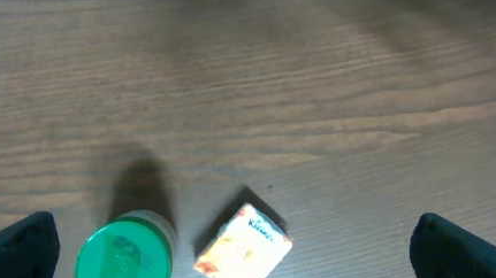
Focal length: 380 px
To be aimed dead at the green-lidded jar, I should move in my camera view down.
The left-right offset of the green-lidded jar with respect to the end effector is 3 in to the left.
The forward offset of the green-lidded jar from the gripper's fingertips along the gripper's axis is 5 in.
